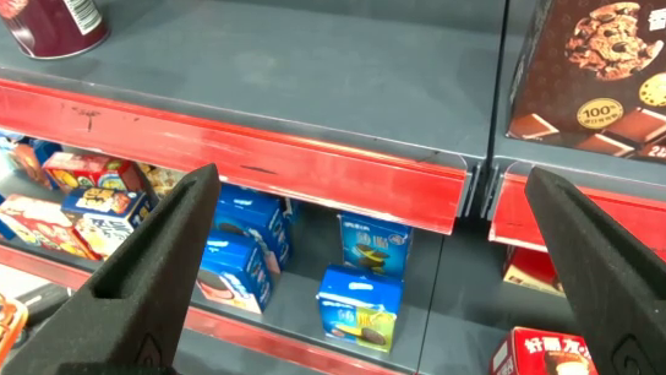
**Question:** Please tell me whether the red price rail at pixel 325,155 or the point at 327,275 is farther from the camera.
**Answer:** the point at 327,275

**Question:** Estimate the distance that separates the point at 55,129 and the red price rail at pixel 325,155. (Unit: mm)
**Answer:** 218 millimeters

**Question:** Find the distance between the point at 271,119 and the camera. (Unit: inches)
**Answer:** 10.1 inches

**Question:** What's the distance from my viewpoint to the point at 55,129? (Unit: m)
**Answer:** 0.311 meters

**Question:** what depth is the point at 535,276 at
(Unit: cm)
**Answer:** 58.2 centimeters

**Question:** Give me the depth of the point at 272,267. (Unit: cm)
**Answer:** 61.8 centimeters

